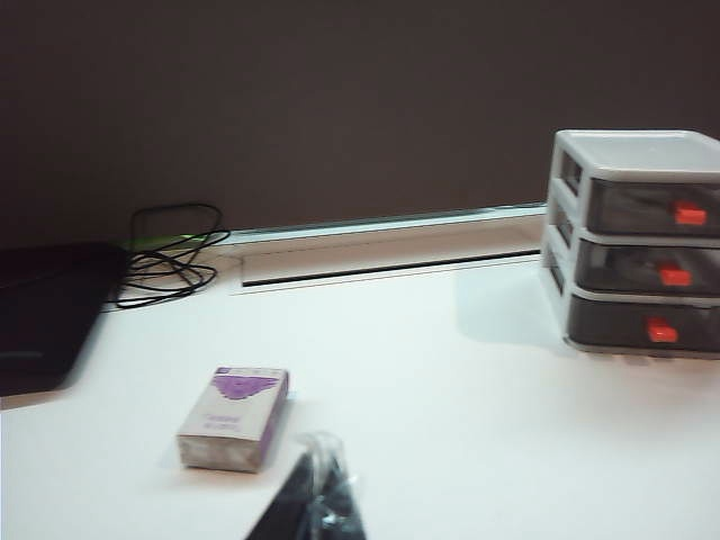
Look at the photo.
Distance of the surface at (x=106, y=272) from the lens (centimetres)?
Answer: About 53.7 cm.
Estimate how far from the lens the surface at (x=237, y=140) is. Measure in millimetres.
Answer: About 639 mm.
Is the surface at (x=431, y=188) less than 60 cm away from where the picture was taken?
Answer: Nope.
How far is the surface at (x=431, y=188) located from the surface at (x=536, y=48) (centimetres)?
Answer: About 21.6 cm.
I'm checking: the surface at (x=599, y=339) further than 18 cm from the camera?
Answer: Yep.
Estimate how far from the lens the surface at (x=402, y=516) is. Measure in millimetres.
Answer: About 295 mm.
